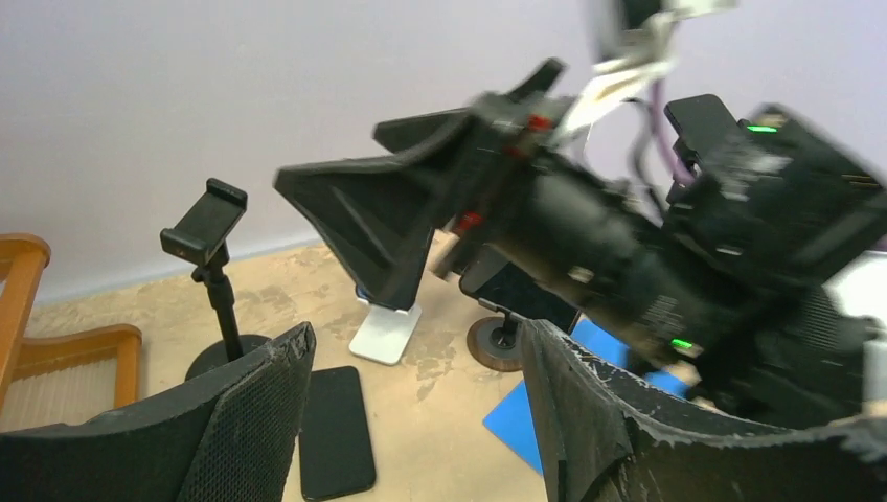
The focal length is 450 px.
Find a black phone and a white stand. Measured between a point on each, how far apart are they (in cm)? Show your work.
Black phone: at (494, 281), depth ≈ 55.8 cm
White stand: at (386, 329), depth ≈ 59.1 cm
Offset across the image ≈ 15.3 cm
Depth offset = 59.1 − 55.8 = 3.3 cm
Straight-line distance = √(offset across the image² + depth offset²) = √(15.3² + 3.3²) = 15.7 cm
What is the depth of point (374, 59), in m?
0.64
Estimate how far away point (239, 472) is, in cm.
9.3
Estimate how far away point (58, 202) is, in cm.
52.8
